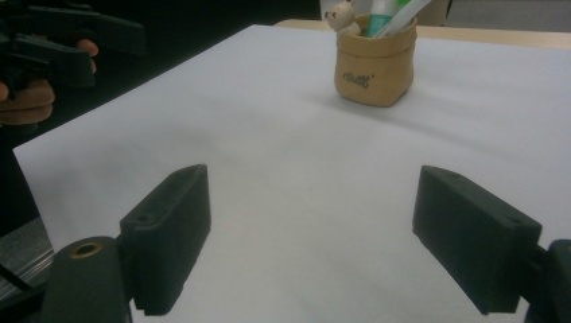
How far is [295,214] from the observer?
9.21 inches

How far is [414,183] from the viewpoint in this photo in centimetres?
23.1

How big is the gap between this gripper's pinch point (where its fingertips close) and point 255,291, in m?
0.117

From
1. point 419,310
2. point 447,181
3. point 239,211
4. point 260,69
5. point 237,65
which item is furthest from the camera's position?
point 237,65

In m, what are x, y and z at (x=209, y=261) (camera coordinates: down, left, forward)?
(0.075, 0.056, 0.218)

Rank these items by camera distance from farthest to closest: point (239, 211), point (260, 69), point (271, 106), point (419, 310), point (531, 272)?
point (260, 69) > point (271, 106) > point (239, 211) > point (419, 310) > point (531, 272)

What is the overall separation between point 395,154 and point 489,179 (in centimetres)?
7.2

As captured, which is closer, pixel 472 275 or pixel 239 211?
pixel 472 275

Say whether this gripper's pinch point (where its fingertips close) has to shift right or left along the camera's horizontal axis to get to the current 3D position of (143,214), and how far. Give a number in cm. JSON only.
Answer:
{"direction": "left", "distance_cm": 4.2}

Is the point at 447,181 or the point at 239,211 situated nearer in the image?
the point at 447,181

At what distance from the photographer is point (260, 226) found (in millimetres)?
232

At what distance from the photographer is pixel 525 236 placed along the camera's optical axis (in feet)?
0.197

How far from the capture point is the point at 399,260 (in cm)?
18.8

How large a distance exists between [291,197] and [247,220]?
0.136 ft

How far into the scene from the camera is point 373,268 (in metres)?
0.188

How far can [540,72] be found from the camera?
0.993 feet

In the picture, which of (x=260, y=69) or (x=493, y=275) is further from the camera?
(x=260, y=69)

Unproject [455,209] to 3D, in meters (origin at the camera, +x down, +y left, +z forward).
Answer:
(0.012, -0.044, 0.076)

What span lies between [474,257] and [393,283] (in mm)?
122

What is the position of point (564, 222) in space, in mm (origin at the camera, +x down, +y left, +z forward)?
(38, -175, 182)

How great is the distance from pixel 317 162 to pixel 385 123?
0.084m

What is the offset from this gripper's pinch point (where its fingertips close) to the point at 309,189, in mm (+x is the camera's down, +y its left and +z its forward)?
(17, -12, 139)

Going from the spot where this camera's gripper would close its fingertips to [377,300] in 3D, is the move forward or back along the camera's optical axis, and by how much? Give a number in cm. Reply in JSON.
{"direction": "forward", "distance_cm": 6.0}

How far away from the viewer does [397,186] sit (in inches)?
9.14

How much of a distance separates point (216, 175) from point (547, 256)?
263mm

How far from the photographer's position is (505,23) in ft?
6.173

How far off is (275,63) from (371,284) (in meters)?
0.373
